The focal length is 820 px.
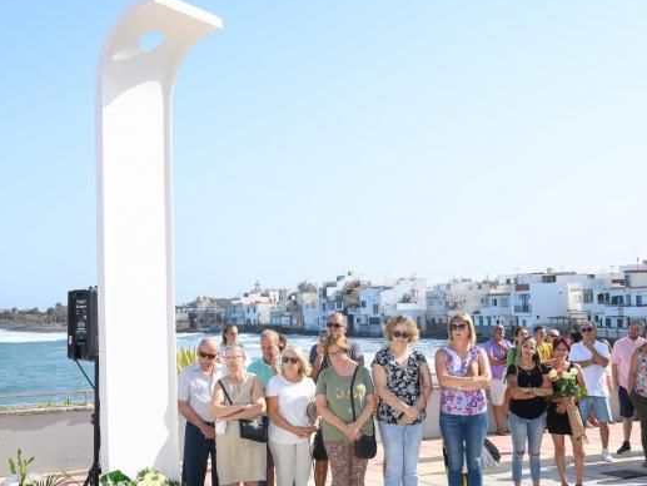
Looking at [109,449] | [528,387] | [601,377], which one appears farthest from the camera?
[601,377]

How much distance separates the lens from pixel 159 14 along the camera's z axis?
592 centimetres

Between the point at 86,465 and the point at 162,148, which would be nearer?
the point at 162,148

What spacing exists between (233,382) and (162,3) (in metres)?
2.85

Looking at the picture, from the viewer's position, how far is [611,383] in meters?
12.6

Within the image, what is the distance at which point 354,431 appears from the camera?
6173 millimetres

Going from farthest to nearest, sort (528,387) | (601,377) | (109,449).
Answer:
(601,377) → (528,387) → (109,449)

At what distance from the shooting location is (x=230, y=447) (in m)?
6.31

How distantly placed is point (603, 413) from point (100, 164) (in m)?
6.52

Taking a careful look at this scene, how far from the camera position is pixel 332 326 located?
6628 millimetres

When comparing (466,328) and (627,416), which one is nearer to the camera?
(466,328)

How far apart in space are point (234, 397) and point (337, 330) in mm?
979

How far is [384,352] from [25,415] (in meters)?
5.38

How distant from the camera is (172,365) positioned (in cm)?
612

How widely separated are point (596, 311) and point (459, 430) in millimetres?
75364

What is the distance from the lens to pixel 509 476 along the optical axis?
8292 millimetres

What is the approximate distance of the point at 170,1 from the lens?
587 cm

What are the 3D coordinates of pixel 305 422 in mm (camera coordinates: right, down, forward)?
(-139, 1428, 6436)

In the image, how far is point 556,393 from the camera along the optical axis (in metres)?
7.18

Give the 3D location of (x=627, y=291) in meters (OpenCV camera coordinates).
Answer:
(27.54, 4.36, 72.69)

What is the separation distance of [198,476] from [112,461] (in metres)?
1.20

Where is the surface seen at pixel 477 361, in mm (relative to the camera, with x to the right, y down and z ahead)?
(1247, 959, 6529)
